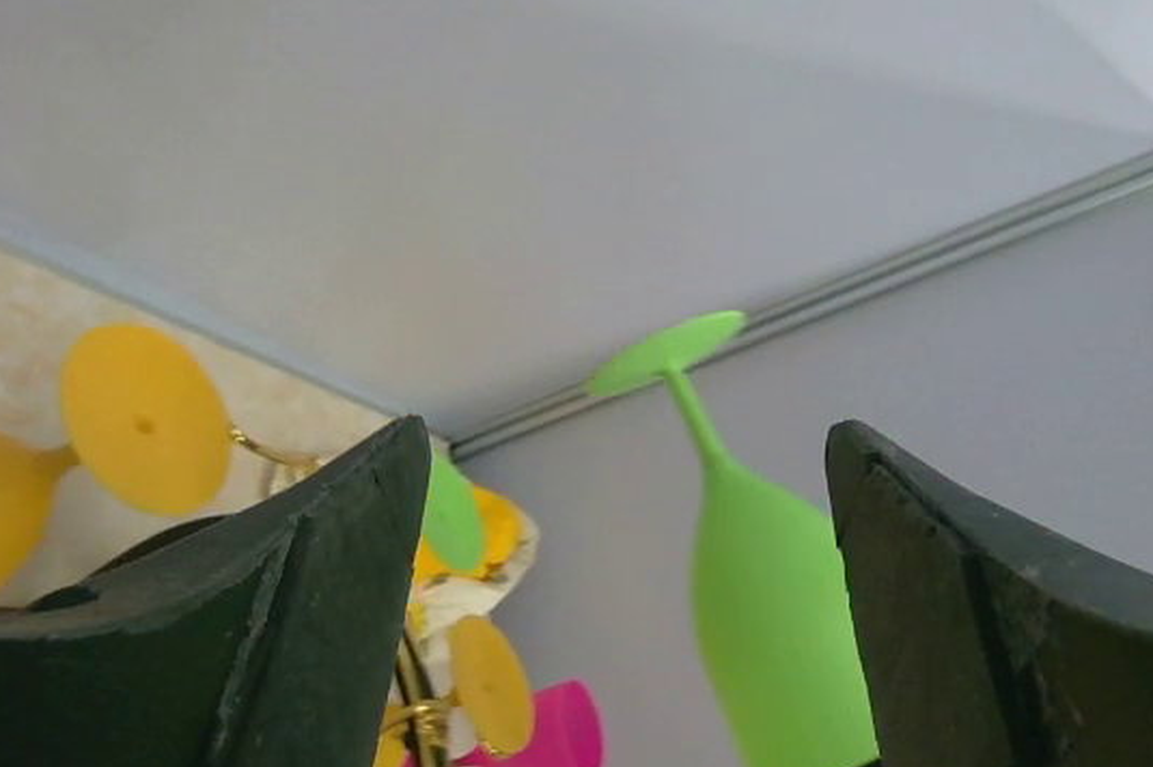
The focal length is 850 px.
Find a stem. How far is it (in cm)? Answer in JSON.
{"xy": [710, 444], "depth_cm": 34.5}
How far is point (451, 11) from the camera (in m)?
0.537
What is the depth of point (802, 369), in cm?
97.9
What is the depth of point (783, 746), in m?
0.283
